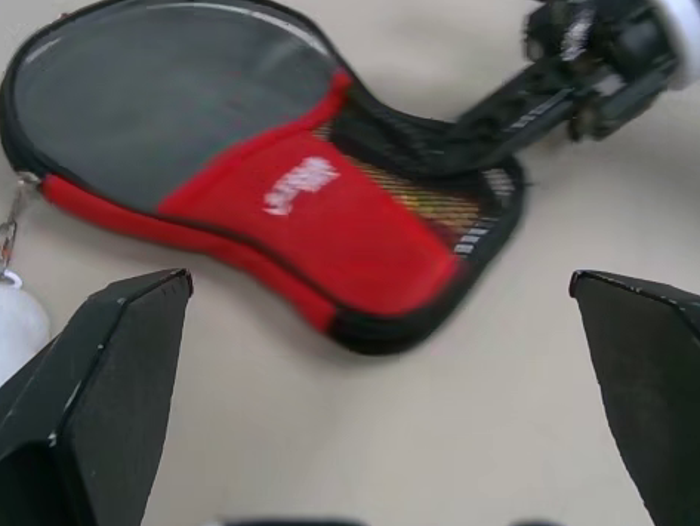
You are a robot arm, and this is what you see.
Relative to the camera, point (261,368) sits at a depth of 8.8 in.
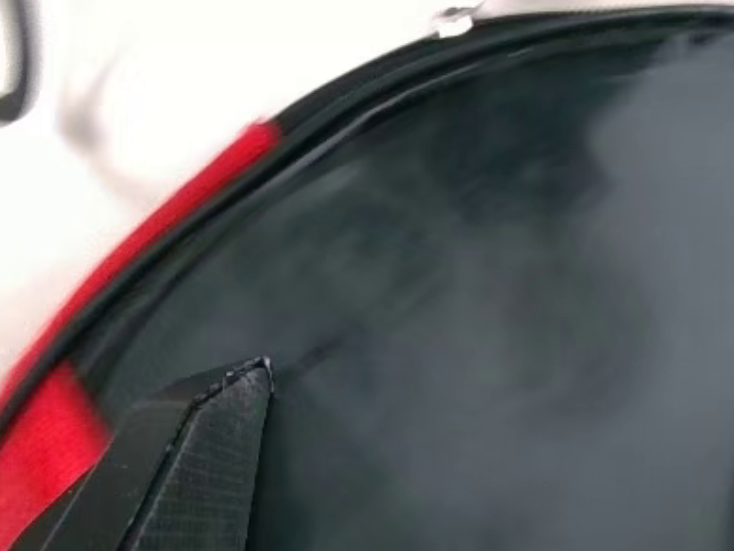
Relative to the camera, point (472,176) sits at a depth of 4.7 in.
